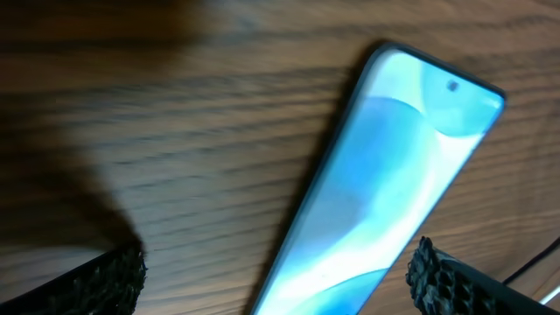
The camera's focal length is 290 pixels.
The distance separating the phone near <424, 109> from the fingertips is 7.3 centimetres.
